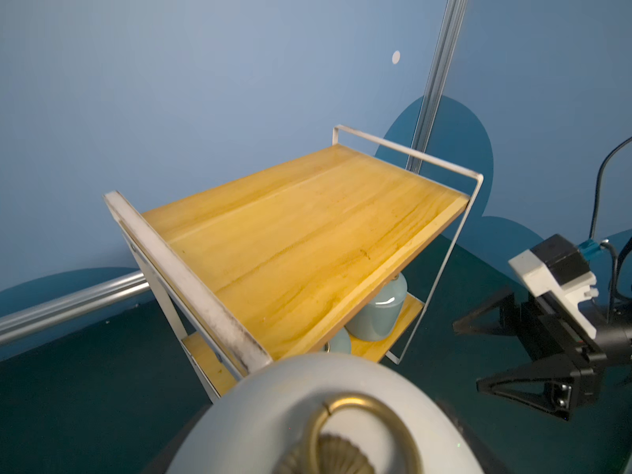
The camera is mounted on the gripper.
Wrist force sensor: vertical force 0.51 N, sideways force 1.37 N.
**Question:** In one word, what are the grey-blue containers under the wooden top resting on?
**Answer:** Shelf

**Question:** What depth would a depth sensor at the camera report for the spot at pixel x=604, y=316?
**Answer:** 241 mm

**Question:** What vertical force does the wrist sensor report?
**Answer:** 0.51 N

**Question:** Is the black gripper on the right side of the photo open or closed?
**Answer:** The black gripper on the right is open, with its two fingers apart.

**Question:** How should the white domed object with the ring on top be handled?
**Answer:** Grip it gently and keep it upright so that it doesn't get knocked or dropped.

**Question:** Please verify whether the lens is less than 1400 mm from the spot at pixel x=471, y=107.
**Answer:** yes

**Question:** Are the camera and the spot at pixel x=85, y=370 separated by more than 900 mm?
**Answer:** no

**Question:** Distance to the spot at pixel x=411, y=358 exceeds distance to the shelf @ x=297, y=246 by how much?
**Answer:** 282 mm

